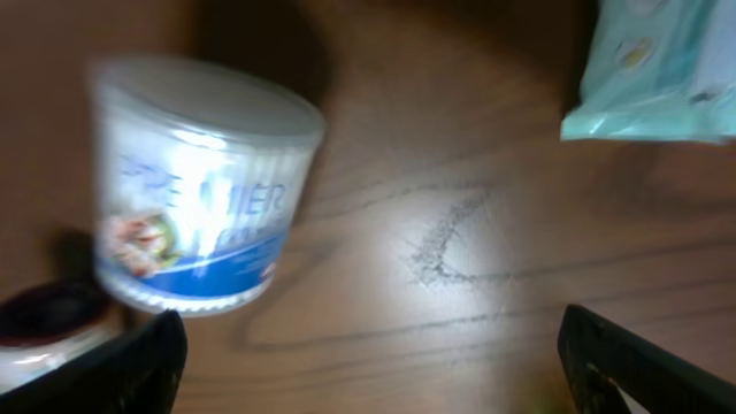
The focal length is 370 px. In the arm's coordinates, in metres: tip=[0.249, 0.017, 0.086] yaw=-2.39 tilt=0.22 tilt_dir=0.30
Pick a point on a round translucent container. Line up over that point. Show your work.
Round translucent container: pixel (211, 133)
Going straight down, the gripper lands at: (405, 210)
Error right in the image ~ -0.057 m
Error up in the image ~ 0.047 m
Image right, in the arm's axes = (cos(yaw), sin(yaw)) = (cos(-2.39), sin(-2.39)) = (-0.731, -0.683)
Image up, in the arm's axes = (-sin(yaw), cos(yaw)) = (0.683, -0.731)
Move = error right * image right + error up * image up = -0.057 * (-0.731, -0.683) + 0.047 * (0.683, -0.731) = (0.074, 0.005) m
New position = tip + move = (0.249, 0.017) + (0.074, 0.005) = (0.323, 0.022) m
Length of the move = sqrt(0.074**2 + 0.005**2) = 0.074 m
Lined up already (within 0.02 m)? 0.074 >= 0.02, so no
